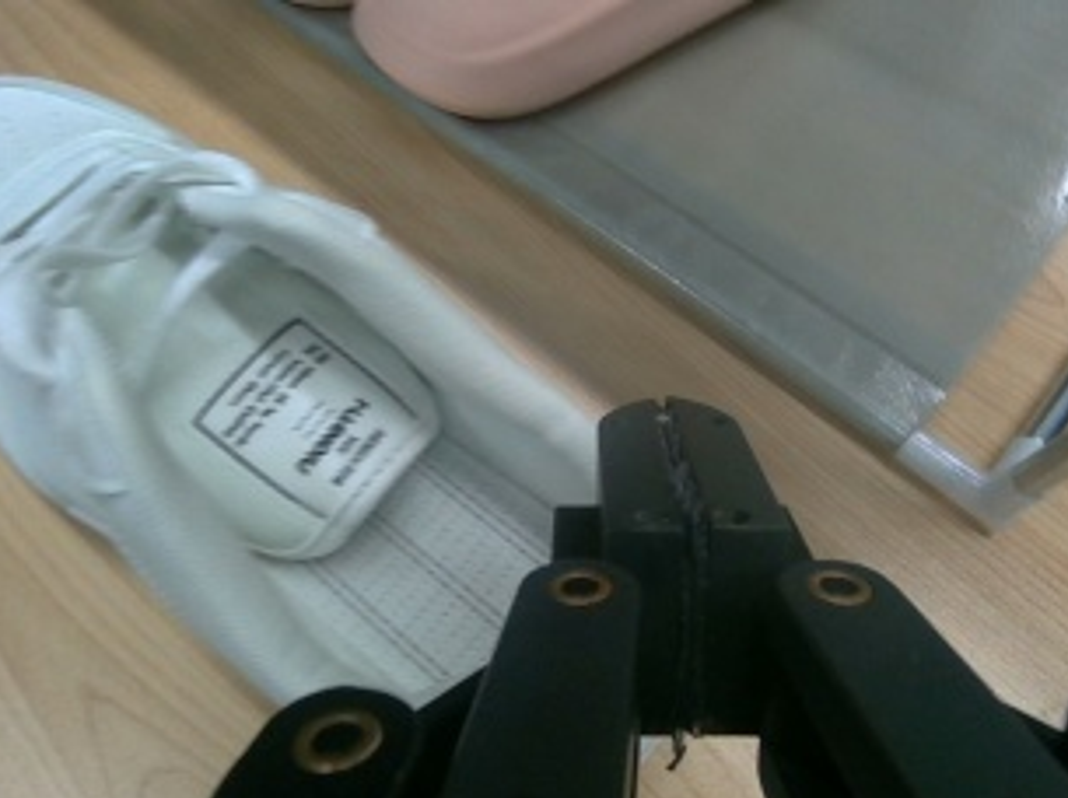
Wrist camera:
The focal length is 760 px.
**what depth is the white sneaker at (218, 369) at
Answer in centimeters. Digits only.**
18.4

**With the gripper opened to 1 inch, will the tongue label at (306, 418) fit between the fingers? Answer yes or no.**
No

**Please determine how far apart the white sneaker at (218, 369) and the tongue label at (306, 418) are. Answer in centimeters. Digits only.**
2.4

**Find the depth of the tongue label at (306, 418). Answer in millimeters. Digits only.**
184

